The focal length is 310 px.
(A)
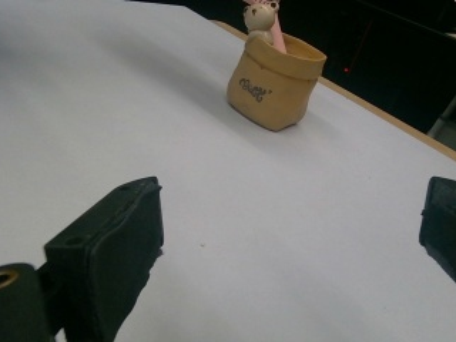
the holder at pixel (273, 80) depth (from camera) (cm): 28.4
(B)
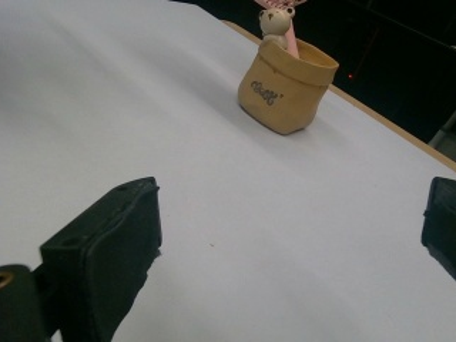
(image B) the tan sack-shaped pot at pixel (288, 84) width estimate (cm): 7.8
